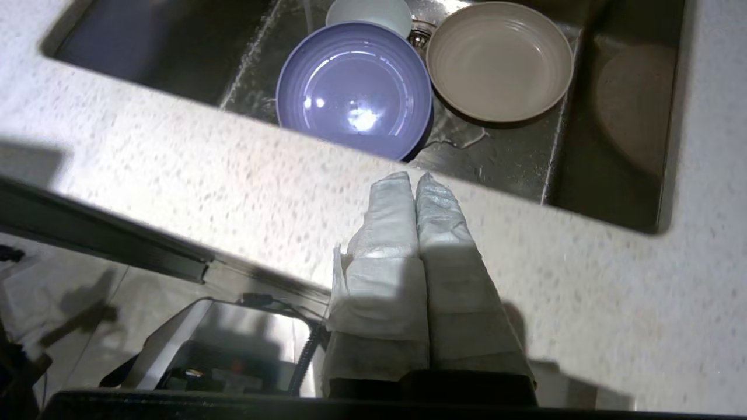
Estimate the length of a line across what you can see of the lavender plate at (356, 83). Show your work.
Physical span: about 19.1 cm
Endpoints: (285, 63), (431, 105)
Span in the image = sqrt((431 - 285)^2 + (105 - 63)^2) = 152 px
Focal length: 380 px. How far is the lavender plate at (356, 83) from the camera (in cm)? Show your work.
Depth = focal length * physical span / span in the image = 380 * 19.1 / 152 = 47.8 cm
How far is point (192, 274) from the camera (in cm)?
104.8
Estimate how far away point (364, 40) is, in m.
0.480
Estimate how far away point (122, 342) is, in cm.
106.7
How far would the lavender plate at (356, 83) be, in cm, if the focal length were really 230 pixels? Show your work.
Depth = focal length * physical span / span in the image = 230 * 19.1 / 152 = 28.9 cm
